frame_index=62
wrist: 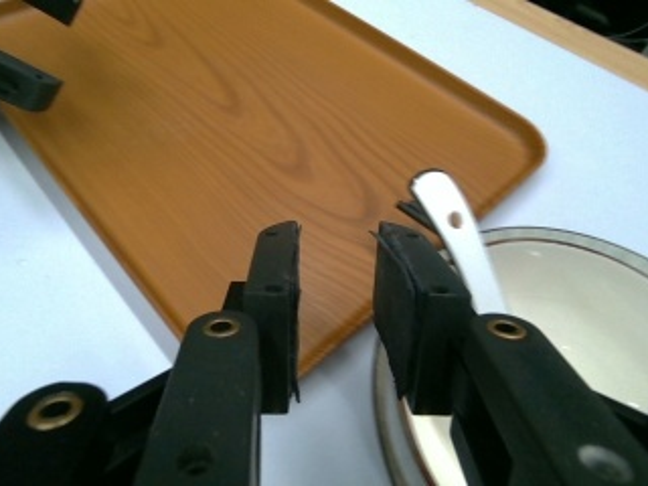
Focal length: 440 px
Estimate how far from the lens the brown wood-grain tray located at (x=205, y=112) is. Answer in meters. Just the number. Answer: 0.297
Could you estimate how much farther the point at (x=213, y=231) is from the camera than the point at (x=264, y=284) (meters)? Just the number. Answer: 0.165
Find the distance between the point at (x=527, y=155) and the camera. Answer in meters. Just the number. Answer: 0.305
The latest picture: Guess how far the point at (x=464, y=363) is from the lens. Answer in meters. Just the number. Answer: 0.074
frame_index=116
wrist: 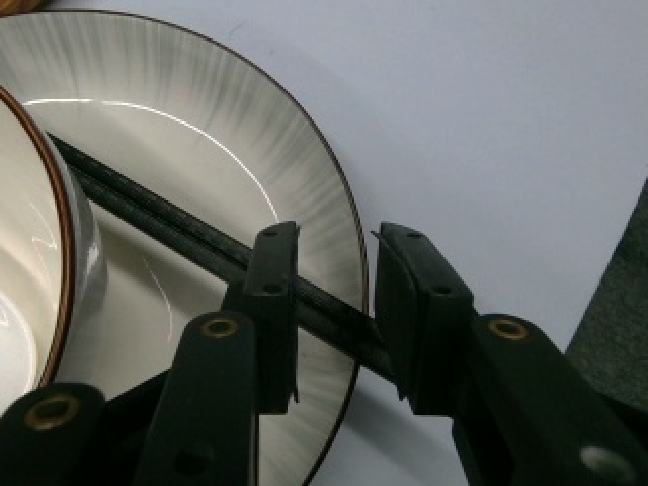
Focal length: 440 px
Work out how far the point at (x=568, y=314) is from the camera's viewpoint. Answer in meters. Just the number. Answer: 0.166
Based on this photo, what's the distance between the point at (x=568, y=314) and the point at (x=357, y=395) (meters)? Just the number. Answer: 0.084
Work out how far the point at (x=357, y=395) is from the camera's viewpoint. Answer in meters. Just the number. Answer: 0.149
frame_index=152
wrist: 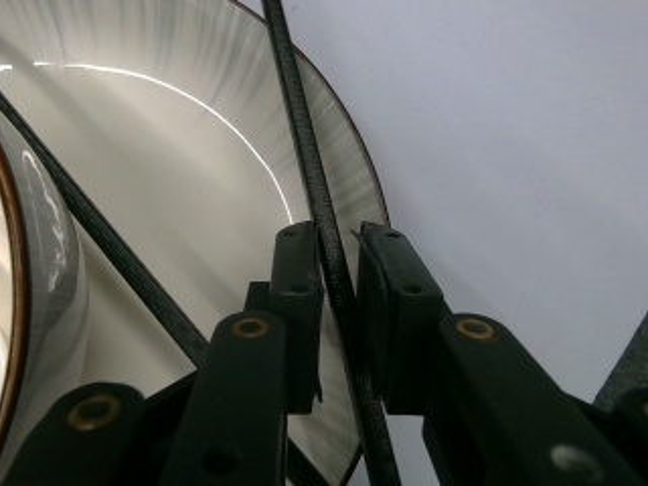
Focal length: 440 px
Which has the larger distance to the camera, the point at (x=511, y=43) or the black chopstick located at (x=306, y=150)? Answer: point at (x=511, y=43)
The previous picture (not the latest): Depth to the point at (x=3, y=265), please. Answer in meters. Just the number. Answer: 0.121
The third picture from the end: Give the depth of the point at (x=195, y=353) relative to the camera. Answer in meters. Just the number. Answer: 0.064
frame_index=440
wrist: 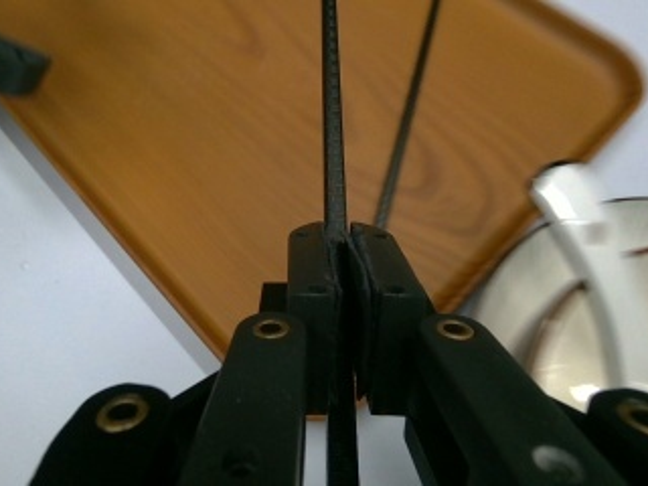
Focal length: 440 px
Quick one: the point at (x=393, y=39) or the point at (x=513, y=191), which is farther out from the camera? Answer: point at (x=393, y=39)
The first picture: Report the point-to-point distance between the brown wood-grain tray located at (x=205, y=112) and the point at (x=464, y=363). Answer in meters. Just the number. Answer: 0.269
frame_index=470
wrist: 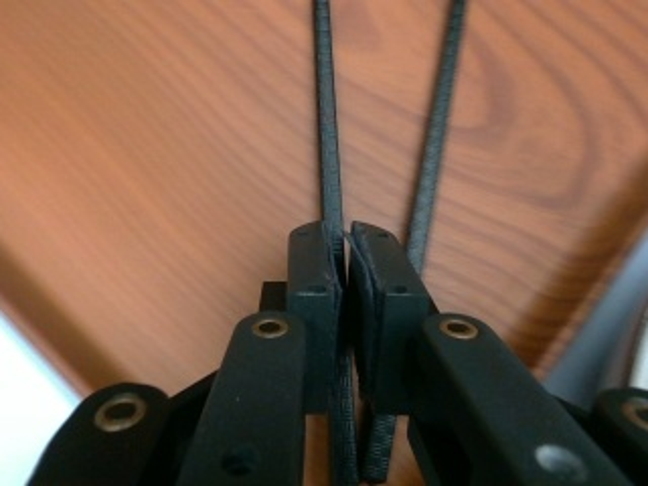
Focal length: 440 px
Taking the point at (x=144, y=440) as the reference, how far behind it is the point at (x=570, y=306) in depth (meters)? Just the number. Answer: 0.060
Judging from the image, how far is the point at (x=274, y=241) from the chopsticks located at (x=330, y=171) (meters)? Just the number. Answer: 0.025
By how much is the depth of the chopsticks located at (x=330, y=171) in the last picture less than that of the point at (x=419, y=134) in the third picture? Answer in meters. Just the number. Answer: 0.032
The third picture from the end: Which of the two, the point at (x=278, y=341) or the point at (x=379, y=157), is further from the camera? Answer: point at (x=379, y=157)
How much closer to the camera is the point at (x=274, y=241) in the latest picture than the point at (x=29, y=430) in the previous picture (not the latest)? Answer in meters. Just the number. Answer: 0.047
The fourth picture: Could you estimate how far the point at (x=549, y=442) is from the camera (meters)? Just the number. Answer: 0.051
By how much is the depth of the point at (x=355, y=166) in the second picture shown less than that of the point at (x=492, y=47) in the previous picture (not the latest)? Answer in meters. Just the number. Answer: 0.086
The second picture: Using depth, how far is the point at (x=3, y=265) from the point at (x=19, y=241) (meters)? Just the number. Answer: 0.008
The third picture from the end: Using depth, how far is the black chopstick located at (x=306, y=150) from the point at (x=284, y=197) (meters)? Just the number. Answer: 0.030
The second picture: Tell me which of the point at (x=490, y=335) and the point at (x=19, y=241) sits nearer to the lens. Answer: point at (x=490, y=335)
